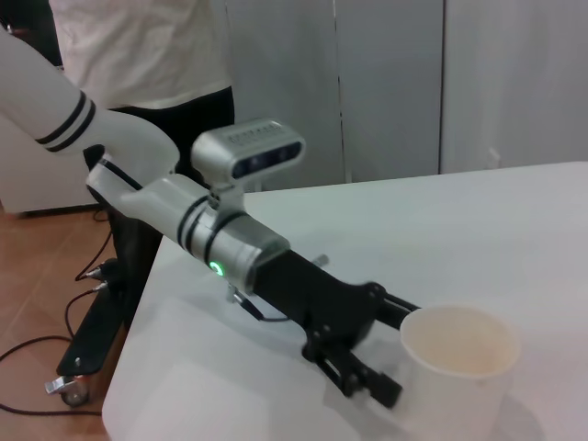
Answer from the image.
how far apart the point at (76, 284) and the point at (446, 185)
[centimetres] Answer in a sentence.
The real-world distance between the point at (76, 284) and the point at (446, 185) is approximately 156 centimetres.
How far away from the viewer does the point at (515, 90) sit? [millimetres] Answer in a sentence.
The distance between the lens and the point at (515, 90) is 1109 millimetres.
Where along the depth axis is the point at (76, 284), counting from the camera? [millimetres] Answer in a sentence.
Seen from the camera, the point at (76, 284) lies at a depth of 1939 millimetres.
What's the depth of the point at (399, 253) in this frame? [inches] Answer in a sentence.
The point at (399, 253) has a depth from the camera of 24 inches.
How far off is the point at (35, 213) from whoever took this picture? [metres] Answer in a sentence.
The range from the camera to the point at (35, 213) is 2.45 metres.
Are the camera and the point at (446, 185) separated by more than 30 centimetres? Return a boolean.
true
